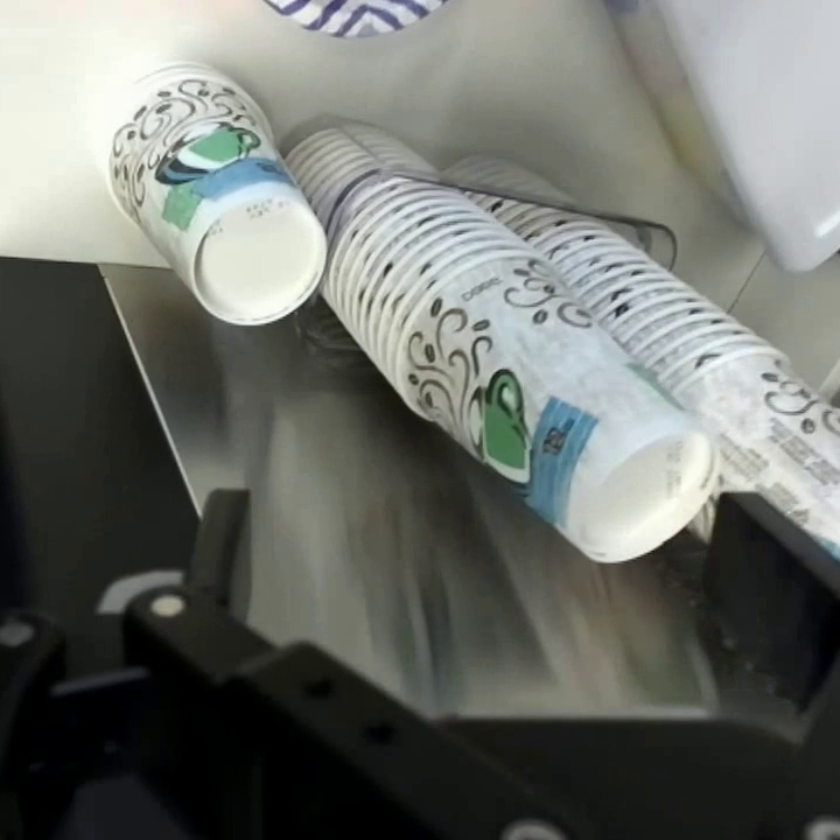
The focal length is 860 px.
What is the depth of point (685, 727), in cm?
9.5
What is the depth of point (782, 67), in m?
0.437
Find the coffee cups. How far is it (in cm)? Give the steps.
Pixel: (216, 187)
Edge pixels: (155, 249), (274, 148)
Apparent span = √((274 - 155)² + (249 - 148)²) = 156 px
True span ≈ 6.8 cm
Depth = focal length × true span / apparent span = 860 × 6.8 / 156 = 37.5 cm
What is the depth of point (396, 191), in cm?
40.6
